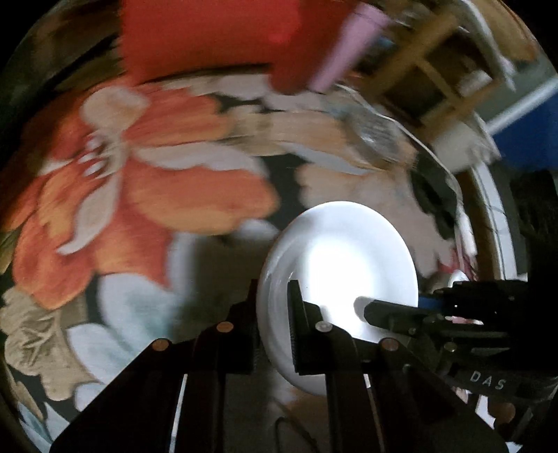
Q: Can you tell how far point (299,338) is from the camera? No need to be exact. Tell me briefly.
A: Estimated at 8 centimetres.
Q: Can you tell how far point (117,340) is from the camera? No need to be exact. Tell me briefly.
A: Estimated at 13 centimetres.
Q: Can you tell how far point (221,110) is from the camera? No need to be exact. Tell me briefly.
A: Estimated at 25 centimetres.
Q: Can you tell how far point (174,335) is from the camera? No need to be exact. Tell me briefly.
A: Estimated at 15 centimetres.
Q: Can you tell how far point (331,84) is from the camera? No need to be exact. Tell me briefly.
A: Estimated at 34 centimetres.
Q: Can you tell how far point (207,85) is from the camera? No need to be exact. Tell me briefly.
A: Estimated at 25 centimetres.
